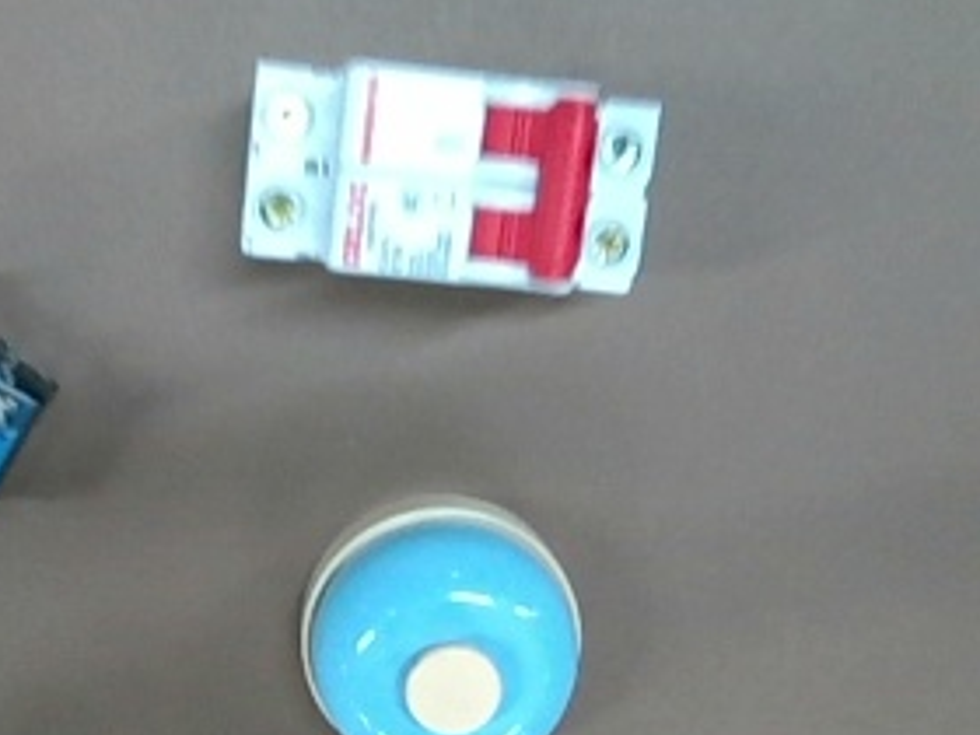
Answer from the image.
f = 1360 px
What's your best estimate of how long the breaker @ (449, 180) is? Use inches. 3.0
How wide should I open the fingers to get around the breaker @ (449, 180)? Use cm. 3.6
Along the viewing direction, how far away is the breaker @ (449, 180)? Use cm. 23.5
